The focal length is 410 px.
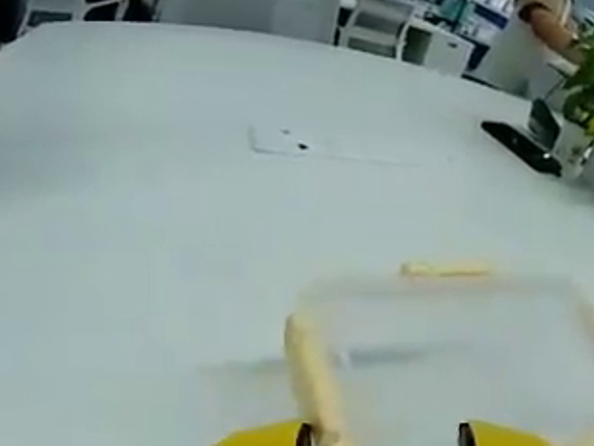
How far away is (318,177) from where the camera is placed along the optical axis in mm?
383

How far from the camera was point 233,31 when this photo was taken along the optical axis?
2.804ft

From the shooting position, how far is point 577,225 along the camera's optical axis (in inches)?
17.54

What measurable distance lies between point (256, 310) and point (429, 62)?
126.66 inches

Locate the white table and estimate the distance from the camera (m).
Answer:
(66, 262), 0.233 m

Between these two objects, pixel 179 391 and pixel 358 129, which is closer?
pixel 179 391

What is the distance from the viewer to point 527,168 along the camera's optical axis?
1.887ft

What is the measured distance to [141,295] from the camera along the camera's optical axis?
0.229m

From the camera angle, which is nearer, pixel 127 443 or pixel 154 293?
pixel 127 443

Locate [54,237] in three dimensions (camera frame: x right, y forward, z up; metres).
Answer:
(-0.171, 0.247, -0.008)

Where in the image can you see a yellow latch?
[314, 387]

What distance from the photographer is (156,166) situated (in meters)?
0.342

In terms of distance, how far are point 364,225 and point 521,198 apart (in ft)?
0.872

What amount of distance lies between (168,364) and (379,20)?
315.0cm

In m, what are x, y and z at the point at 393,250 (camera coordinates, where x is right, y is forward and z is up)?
(0.075, 0.314, -0.022)

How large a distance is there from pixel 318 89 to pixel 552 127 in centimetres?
48.5

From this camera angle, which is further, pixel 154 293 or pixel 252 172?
pixel 252 172

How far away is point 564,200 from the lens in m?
0.508

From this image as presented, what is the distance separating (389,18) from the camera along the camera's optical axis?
9.212 feet

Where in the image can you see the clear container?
(450, 379)
